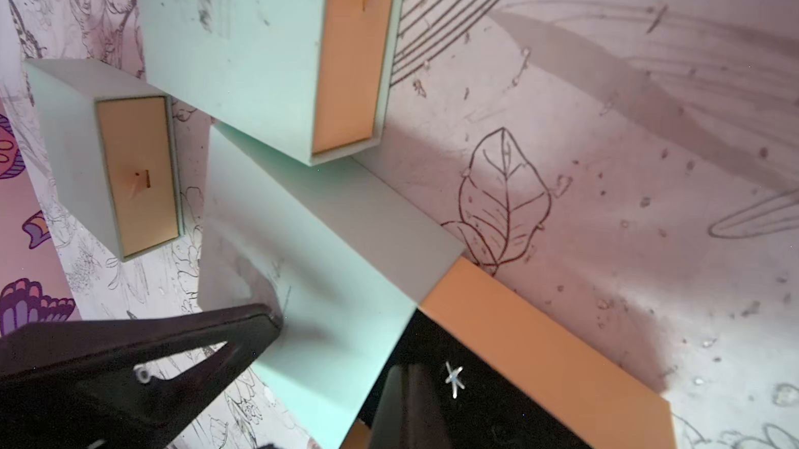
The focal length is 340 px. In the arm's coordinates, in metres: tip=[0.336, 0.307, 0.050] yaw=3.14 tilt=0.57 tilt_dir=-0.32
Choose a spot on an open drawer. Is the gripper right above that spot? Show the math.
Open drawer: pixel (536, 325)
Where the gripper would land: (439, 345)
Error right in the image ≈ 0.027 m
Error up in the image ≈ 0.010 m
Image right, in the arm's axes = (cos(yaw), sin(yaw)) = (cos(3.14), sin(3.14)) = (-1.000, 0.002)
Image up, in the arm's axes = (-sin(yaw), cos(yaw)) = (-0.002, -1.000)
Move = error right * image right + error up * image up = 0.027 * (-1.000, 0.002) + 0.010 * (-0.002, -1.000) = (-0.027, -0.010) m
Target = tip + move = (0.336, 0.307) + (-0.027, -0.010) = (0.309, 0.297) m
Length of the move = sqrt((-0.027)^2 + (-0.010)^2) = 0.029 m
Lined up (within 0.02 m)? 0.029 >= 0.02, so no
